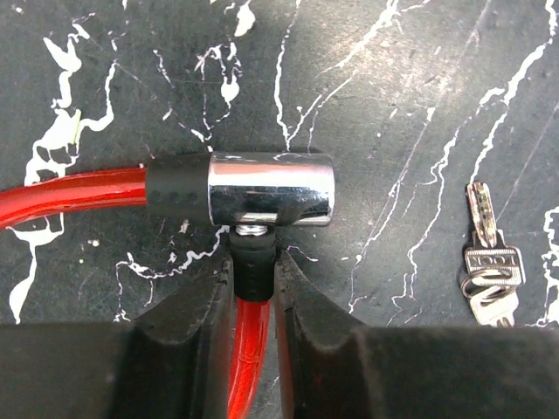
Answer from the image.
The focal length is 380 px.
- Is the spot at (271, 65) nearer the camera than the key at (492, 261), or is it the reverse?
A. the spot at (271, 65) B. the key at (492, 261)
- A
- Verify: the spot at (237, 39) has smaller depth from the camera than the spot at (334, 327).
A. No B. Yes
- A
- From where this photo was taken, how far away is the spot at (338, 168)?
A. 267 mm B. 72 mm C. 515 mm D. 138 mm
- D
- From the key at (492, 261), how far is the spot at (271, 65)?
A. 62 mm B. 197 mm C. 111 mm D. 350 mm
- C
